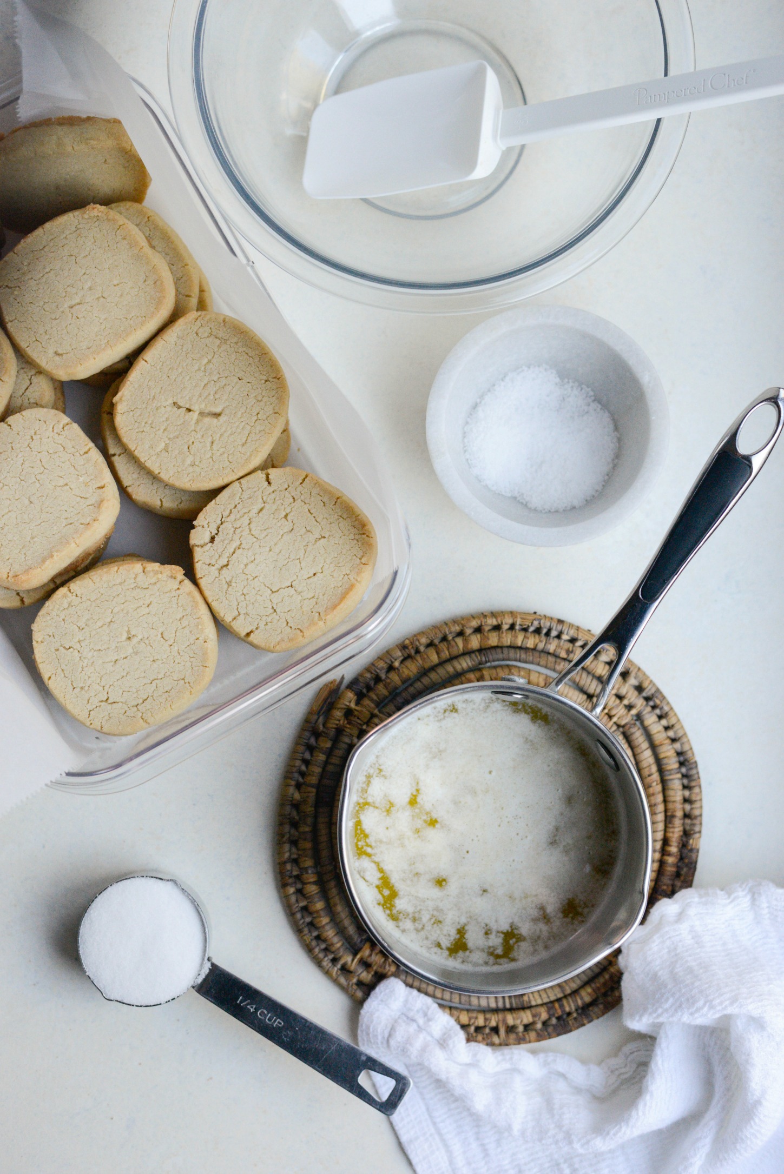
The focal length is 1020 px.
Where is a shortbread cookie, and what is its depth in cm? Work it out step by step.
Position in the image: (151, 483)
Edges: (106, 457), (280, 464)
Span in pixels = √((280 − 106)² + (464 − 457)²) = 174 px
Actual span ≈ 6.9 cm
Depth = focal length × actual span ÷ span in pixels = 1020 × 6.9 ÷ 174 = 40.4 cm
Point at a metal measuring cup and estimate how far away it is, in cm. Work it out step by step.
Position in the image: (276, 1020)
Edges: (93, 898), (401, 1100)
Span in pixels = √((401 − 93)² + (1100 − 898)²) = 368 px
Actual span ≈ 15.4 cm
Depth = focal length × actual span ÷ span in pixels = 1020 × 15.4 ÷ 368 = 42.7 cm
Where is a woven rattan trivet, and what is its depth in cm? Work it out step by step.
Position in the image: (429, 675)
Edges: (298, 929), (651, 682)
Span in pixels = √((651 − 298)² + (929 − 682)²) = 431 px
Actual span ≈ 18.8 cm
Depth = focal length × actual span ÷ span in pixels = 1020 × 18.8 ÷ 431 = 44.5 cm
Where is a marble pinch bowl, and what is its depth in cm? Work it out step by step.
Position in the image: (570, 360)
Edges: (436, 375), (664, 457)
Span in pixels = √((664 − 436)² + (457 − 375)²) = 242 px
Actual span ≈ 10.0 cm
Depth = focal length × actual span ÷ span in pixels = 1020 × 10.0 ÷ 242 = 42.1 cm
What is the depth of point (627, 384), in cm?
42.6
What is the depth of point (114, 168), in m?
0.40
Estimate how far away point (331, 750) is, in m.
0.45
